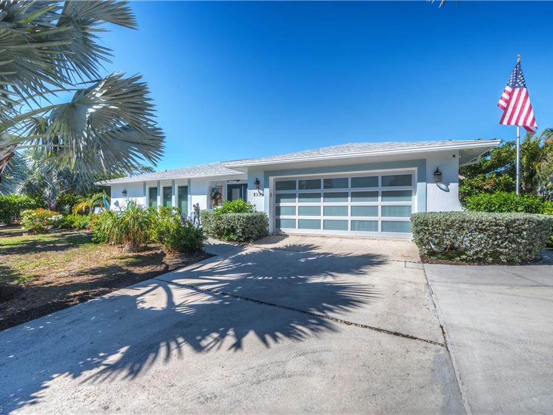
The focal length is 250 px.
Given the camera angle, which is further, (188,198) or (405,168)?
(188,198)

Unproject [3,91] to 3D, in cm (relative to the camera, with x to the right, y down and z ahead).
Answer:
(-315, -133, 277)

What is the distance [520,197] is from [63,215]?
65.4ft

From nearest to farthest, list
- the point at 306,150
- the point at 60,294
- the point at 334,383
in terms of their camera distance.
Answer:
the point at 334,383
the point at 60,294
the point at 306,150

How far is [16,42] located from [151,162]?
8.40 feet

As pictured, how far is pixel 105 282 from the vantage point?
4492 millimetres

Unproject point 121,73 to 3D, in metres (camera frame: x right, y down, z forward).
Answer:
(-2.77, -2.39, 4.33)

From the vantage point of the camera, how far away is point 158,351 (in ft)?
7.56

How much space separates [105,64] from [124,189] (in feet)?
42.7

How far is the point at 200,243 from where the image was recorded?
6788mm

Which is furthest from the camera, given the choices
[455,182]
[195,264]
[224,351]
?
[455,182]

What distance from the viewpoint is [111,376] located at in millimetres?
1975

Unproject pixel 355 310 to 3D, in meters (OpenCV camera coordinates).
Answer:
(1.00, 1.32, 3.16)

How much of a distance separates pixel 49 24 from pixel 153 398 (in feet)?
16.2

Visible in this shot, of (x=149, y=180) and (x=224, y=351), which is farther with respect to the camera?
(x=149, y=180)

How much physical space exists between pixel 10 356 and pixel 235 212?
697 centimetres

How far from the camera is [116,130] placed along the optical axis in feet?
15.8

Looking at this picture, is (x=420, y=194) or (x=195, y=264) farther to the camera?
(x=420, y=194)

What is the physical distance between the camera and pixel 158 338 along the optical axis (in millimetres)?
2532

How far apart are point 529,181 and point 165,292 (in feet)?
55.4

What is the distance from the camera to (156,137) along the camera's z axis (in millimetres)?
5235

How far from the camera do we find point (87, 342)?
2490 mm

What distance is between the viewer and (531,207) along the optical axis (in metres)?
6.65
